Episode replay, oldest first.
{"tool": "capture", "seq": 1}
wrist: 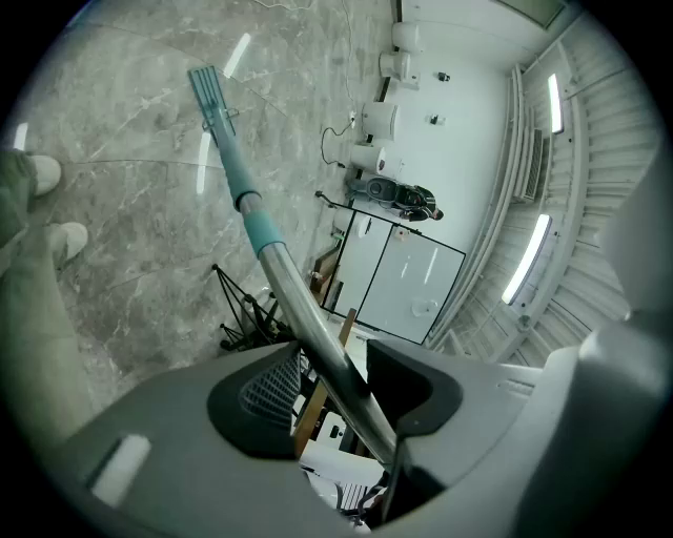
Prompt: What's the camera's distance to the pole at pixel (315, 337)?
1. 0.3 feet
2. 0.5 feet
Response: 1

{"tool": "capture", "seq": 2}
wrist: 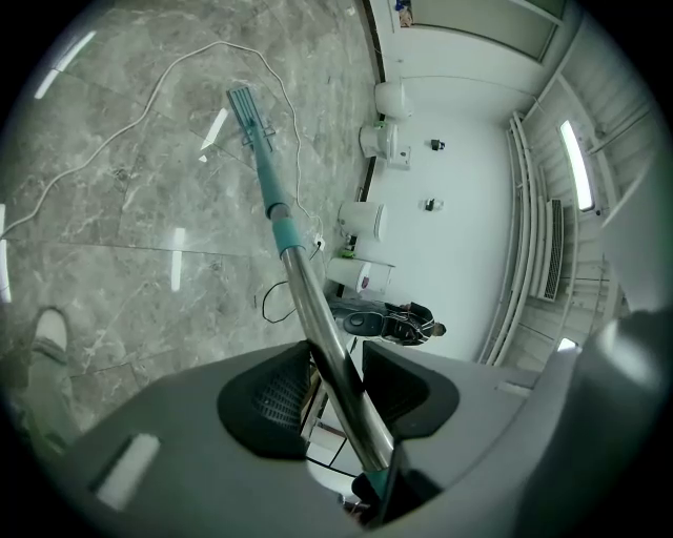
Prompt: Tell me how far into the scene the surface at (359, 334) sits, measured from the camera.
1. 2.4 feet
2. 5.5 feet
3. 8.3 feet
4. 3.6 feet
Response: 2

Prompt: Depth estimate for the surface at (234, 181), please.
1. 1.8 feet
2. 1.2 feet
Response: 1

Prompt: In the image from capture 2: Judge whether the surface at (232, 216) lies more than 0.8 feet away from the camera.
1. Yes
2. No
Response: 1

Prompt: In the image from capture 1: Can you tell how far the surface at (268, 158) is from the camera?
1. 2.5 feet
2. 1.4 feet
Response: 1

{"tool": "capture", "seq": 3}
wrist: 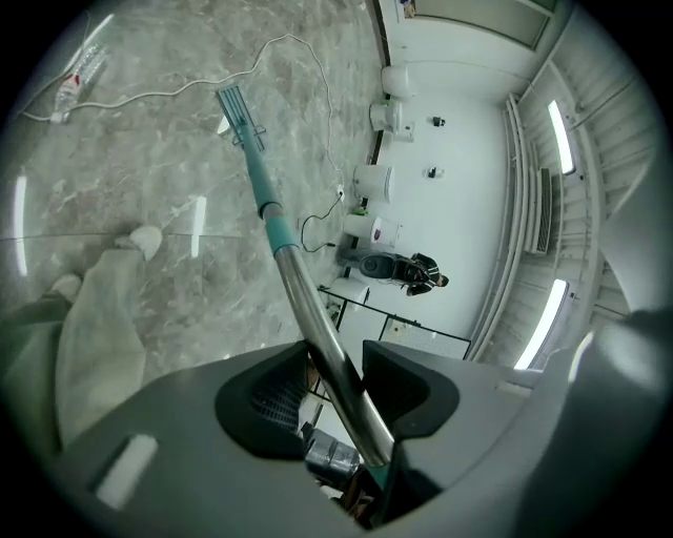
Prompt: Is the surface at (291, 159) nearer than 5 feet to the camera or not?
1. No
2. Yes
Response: 2

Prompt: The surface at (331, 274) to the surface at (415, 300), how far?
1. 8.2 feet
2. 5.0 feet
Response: 2

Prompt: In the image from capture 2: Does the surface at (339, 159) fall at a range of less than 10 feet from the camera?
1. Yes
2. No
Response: 1

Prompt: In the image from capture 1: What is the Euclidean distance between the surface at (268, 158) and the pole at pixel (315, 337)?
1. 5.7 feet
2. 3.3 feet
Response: 2

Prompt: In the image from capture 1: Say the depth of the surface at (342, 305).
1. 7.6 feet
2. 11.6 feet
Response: 2

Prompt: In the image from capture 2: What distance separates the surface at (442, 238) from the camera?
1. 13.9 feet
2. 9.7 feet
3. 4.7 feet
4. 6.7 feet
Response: 4

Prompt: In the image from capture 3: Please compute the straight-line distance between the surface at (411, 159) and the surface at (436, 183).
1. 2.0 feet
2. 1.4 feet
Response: 1

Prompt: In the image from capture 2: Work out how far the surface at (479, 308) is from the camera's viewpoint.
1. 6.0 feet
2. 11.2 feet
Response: 1

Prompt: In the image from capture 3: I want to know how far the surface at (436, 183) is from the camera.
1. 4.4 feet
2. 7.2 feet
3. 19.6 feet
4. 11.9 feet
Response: 2

